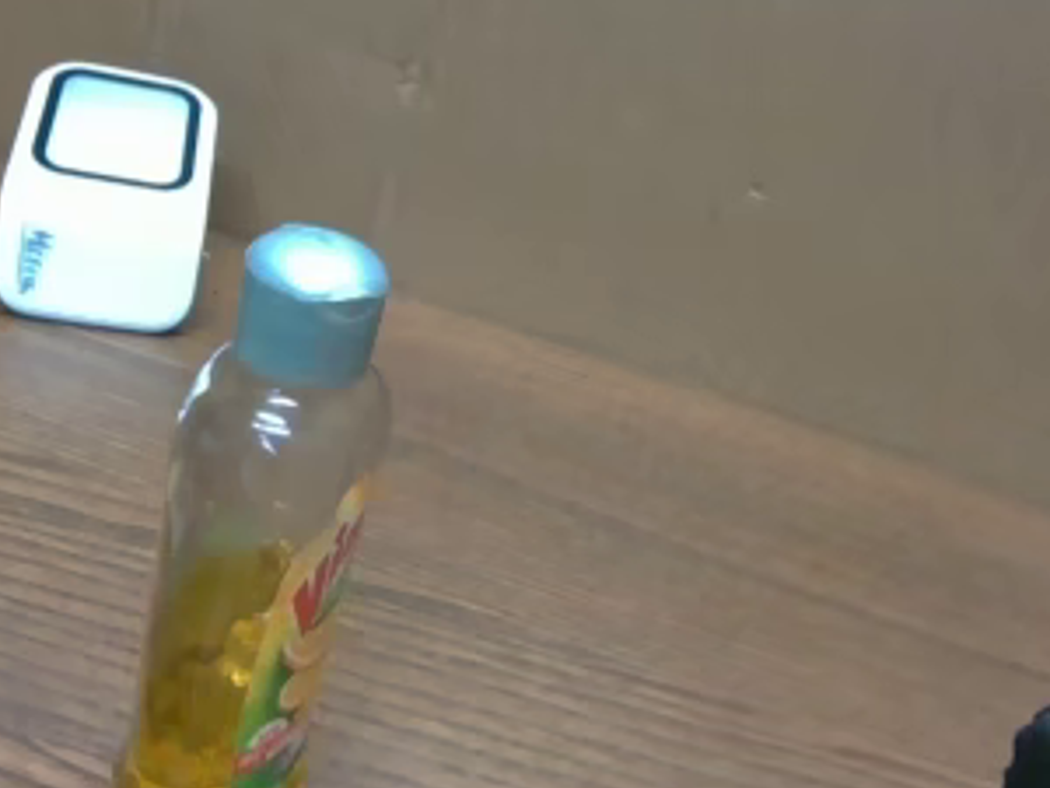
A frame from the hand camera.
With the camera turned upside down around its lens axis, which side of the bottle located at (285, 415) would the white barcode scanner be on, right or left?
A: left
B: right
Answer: B
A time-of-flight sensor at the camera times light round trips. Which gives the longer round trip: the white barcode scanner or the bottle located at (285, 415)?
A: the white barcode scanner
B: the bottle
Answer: A
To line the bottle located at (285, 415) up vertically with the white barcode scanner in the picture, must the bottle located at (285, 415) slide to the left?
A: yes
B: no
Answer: A
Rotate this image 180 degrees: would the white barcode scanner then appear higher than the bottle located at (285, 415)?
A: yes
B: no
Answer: B
